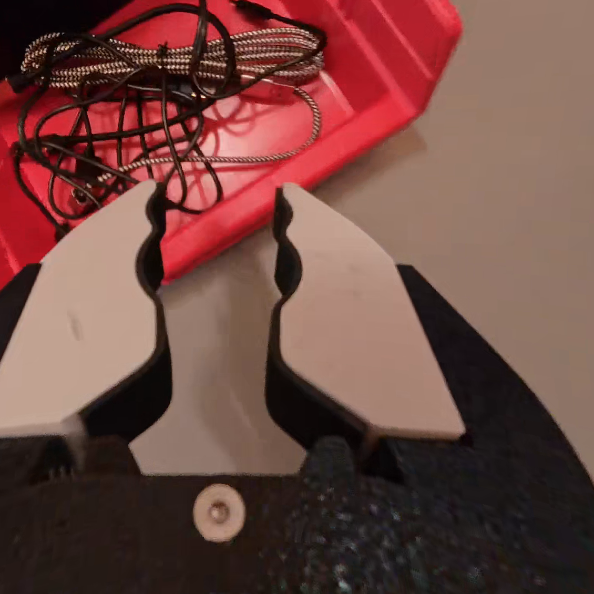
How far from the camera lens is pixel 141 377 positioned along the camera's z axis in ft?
0.226

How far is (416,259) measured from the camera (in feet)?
0.811

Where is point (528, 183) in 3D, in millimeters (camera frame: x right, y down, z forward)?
(119, -63, 243)

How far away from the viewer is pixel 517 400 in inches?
3.01

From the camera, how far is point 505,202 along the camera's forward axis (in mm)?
244

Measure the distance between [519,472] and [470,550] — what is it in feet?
0.054

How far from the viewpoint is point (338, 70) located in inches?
8.34

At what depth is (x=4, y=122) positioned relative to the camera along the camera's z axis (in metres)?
0.217

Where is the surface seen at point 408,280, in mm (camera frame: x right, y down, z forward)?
(22, -5, 95)

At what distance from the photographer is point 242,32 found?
218 mm

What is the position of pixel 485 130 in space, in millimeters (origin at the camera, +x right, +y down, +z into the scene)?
(98, -92, 237)

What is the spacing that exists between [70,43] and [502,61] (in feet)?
0.758

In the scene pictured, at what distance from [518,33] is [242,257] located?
0.191 m

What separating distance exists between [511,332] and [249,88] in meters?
0.191

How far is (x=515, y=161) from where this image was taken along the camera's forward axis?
0.789ft

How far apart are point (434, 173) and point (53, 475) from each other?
9.06 inches

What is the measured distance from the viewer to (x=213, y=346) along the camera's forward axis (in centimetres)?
25.1
